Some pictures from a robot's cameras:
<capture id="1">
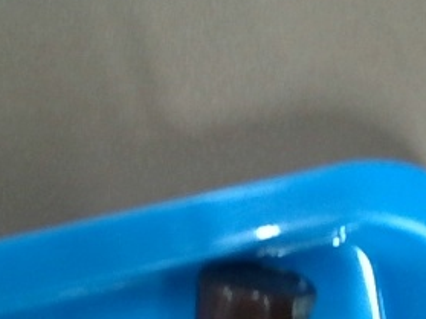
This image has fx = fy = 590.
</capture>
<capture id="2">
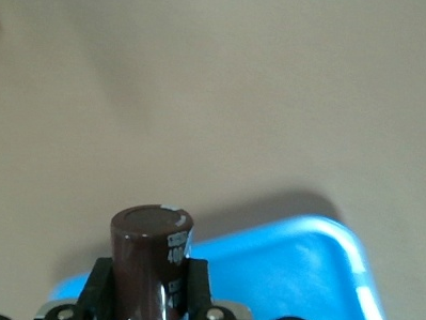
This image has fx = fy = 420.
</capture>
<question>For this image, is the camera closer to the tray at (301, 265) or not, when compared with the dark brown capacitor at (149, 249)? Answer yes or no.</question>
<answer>No</answer>
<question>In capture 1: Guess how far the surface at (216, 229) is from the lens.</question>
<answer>12.5 cm</answer>
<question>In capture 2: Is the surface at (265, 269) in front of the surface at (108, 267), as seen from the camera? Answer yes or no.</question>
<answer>No</answer>
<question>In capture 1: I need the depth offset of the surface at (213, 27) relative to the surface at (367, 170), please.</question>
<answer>2.6 cm</answer>
